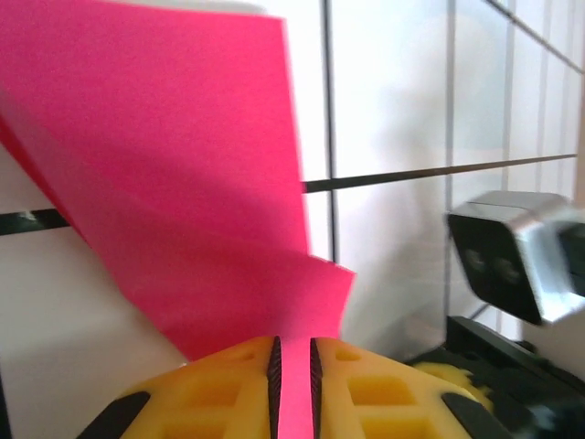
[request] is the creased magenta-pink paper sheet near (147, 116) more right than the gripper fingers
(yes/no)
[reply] No
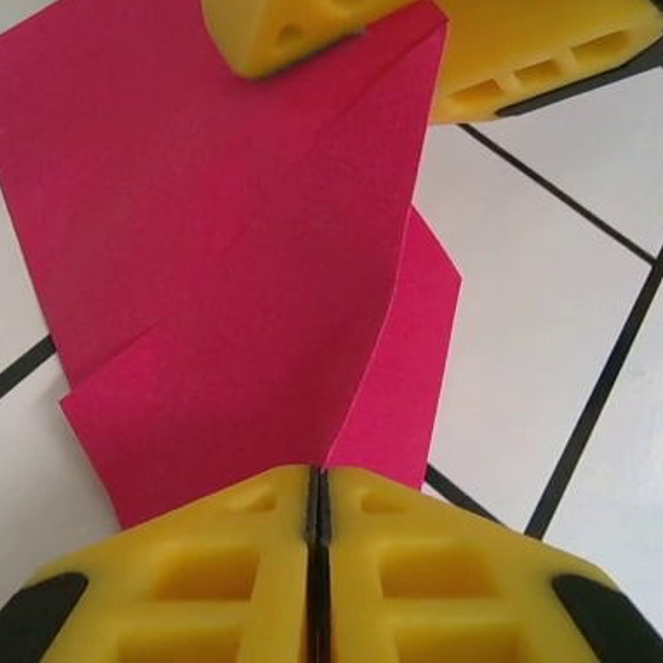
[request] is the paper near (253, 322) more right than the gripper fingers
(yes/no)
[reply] No
